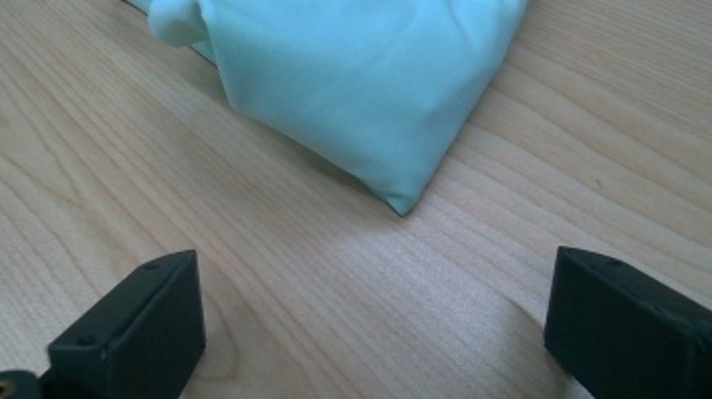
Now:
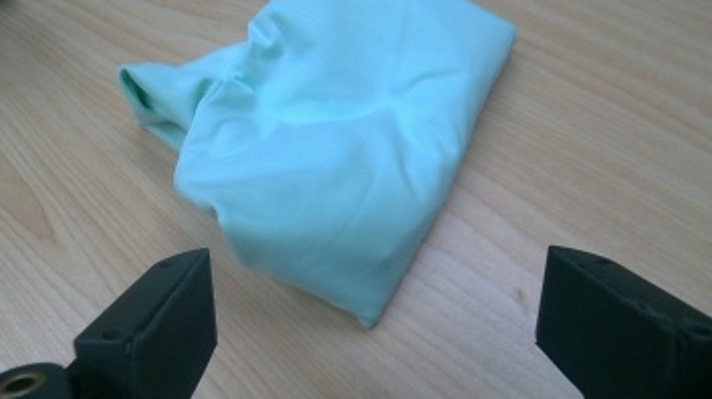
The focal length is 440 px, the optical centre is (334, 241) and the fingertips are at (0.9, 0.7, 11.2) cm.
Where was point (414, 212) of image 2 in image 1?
[467, 61]
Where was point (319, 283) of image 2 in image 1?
[340, 131]
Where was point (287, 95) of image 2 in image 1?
out of view
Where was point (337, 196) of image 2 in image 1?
[368, 21]
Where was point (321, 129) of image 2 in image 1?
out of view
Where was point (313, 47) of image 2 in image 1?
out of view
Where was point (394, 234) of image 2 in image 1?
[441, 82]
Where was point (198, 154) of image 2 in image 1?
out of view
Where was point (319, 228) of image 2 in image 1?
[344, 50]
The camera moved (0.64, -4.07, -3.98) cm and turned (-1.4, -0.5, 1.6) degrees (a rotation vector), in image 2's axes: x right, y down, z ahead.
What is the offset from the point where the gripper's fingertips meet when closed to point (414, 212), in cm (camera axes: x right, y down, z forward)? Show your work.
Match in image 1: (467, 61)
Lens distortion: small
With the camera's turn undone = (467, 61) rotated by (1.4, 0.5, -1.6) degrees = (467, 44)
Shift in y = 44 − 212 = -168 px
Pixels from centre = 44 − 241 = -197 px
Depth = (focal length × move down − pixels from centre × move ahead) / shift = (440 × (-4.07) − (-197) × (-3.98)) / (-168) = (-1790.8 − 784.06) / (-168) = -2574.86 / (-168) = 15.3 cm
Right of the camera = (x − centre x) × depth / focal length = (414 − 334) × 15.3 / 440 = 2.8 cm
Down from the camera = (y − centre y) × depth / focal length = (212 − 241) × 15.3 / 440 = -1.0 cm
From the fingertips = (right, down, depth) − fingertips = (2.8, -1.0, 15.3) − (0.9, 0.7, 11.2) = (1.9, -1.7, 4.1) cm
Between the fingers? no
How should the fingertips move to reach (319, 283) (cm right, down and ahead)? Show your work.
Match in image 1: (340, 131)
Lens distortion: small
With the camera's turn undone = (340, 131) rotated by (1.4, 0.5, -1.6) degrees = (341, 119)
Shift in y = 119 − 283 = -164 px
Pixels from centre = 119 − 241 = -122 px
Depth = (focal length × move down − pixels from centre × move ahead) / shift = (440 × (-4.07) − (-122) × (-3.98)) / (-164) = (-1790.8 − 485.56) / (-164) = -2276.36 / (-164) = 13.9 cm
Right of the camera = (x − centre x) × depth / focal length = (319 − 334) × 13.9 / 440 = -0.5 cm
Down from the camera = (y − centre y) × depth / focal length = (283 − 241) × 13.9 / 440 = 1.3 cm
From the fingertips = (right, down, depth) − fingertips = (-0.5, 1.3, 13.9) − (0.9, 0.7, 11.2) = (-1.4, 0.6, 2.7) cm
Between the fingers? no
